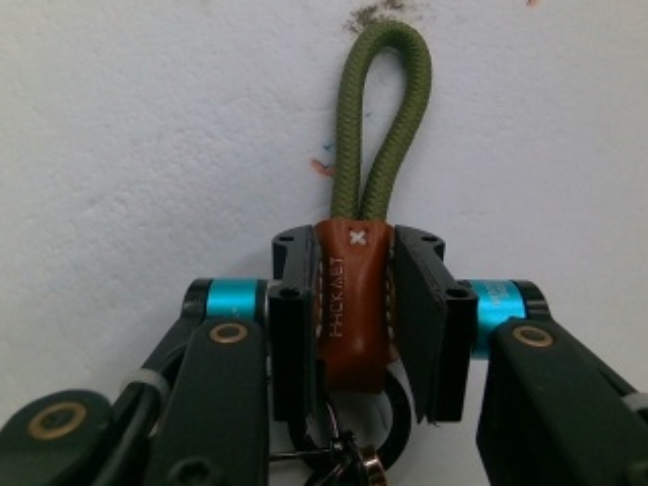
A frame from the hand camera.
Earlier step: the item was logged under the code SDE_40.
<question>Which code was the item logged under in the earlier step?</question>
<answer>The item was logged under the code SDE_40.</answer>
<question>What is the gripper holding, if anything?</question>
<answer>a keychain with a cord loop</answer>
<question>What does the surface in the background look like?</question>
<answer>It is a plain white surface with a few small marks on it.</answer>
<question>Estimate, in the real 3D scene, the distance from point (468, 94) to the keychain located at (355, 304). [cm]</question>
<answer>About 8.3 cm.</answer>
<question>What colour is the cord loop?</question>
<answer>olive green</answer>
<question>From this vantage point, how far off is point (622, 63)? [cm]</question>
<answer>About 14.7 cm.</answer>
<question>Give me the range from the camera to the keychain located at (355, 304). [cm]</question>
<answer>About 9.2 cm.</answer>
